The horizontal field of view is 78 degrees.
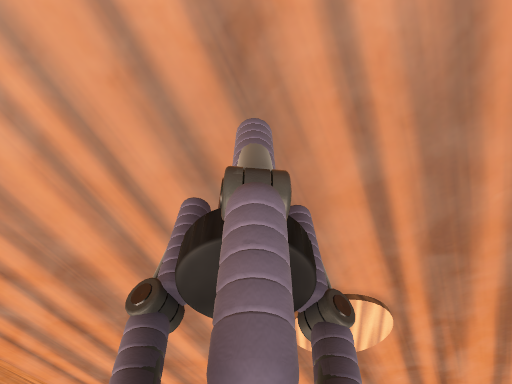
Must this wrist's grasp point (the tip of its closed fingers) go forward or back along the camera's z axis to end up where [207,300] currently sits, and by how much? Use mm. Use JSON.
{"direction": "back", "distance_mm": 27}

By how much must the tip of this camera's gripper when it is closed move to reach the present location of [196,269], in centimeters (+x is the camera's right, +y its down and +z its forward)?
(-1.4, 1.7, -3.7)

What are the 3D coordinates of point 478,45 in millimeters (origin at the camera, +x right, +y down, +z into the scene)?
(114, -75, 163)

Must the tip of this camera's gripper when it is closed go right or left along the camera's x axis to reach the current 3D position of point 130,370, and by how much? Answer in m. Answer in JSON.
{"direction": "left", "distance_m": 0.031}

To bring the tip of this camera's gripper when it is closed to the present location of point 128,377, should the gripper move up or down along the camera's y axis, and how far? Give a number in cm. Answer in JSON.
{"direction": "down", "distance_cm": 4.4}

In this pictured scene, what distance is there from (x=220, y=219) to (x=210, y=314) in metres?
0.037

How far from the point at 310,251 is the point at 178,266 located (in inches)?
1.60

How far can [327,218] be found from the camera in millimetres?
234

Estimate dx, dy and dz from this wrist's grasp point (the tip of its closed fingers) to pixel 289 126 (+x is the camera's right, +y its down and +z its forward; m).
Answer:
(0.023, -0.044, 0.059)

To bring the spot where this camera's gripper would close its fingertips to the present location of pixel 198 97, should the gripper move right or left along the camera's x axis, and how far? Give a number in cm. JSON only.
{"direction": "left", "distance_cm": 2.9}

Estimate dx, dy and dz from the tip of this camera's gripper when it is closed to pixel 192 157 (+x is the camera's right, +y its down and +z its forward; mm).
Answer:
(-37, -27, 72)

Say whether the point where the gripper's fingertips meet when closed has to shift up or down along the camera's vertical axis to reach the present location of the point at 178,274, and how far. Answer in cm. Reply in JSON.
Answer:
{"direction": "down", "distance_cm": 1.9}

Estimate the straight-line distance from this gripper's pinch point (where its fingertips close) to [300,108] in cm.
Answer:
8.0

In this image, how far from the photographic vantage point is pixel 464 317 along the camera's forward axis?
1.024ft

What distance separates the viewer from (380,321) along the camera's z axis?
1.003ft

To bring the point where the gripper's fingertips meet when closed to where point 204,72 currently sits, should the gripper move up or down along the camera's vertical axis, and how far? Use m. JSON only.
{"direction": "up", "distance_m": 0.070}

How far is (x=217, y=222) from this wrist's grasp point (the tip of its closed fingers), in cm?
3.9

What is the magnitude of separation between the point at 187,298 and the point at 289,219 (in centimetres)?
4.2

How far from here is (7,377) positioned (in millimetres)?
2098

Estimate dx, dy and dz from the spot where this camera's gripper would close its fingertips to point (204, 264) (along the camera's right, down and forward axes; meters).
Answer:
(-0.012, 0.016, -0.038)
